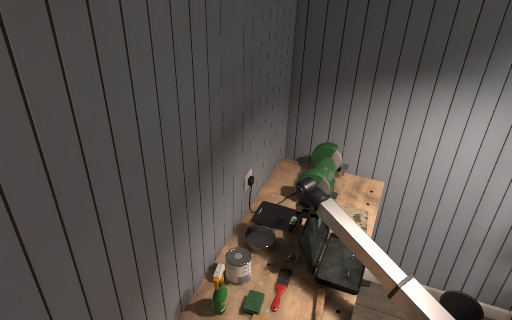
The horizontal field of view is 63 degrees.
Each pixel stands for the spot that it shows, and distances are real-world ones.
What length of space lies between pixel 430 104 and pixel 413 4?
1.670 ft

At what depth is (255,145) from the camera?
2032 millimetres

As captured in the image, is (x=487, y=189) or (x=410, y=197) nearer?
(x=487, y=189)

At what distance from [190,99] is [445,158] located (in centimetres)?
156.6

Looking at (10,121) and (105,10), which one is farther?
(105,10)

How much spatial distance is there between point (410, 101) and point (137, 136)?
1575 mm

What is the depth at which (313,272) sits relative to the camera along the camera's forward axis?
5.792 ft

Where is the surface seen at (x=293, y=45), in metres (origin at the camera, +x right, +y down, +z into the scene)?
(0.203, -0.619, 2.264)

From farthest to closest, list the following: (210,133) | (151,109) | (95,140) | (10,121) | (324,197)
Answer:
(324,197)
(210,133)
(151,109)
(95,140)
(10,121)

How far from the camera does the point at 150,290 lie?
1.349 metres

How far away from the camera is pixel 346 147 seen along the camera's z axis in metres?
2.455

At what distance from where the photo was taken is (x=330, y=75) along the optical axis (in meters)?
2.266

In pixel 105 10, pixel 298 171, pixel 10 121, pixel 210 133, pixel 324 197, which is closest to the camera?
pixel 10 121

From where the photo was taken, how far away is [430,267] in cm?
267.0

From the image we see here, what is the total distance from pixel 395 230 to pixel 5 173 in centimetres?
234.0

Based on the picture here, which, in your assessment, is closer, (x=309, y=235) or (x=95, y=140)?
(x=95, y=140)

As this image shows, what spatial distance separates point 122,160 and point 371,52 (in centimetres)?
151.7

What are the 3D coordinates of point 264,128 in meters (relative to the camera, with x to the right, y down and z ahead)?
(0.043, -0.159, 2.108)

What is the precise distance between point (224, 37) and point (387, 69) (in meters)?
1.050

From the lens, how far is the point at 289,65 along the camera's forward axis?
2273 mm

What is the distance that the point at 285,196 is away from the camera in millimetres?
2249

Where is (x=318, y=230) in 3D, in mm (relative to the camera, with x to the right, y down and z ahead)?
(284, 320, 1902)

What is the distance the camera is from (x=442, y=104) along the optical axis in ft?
6.963
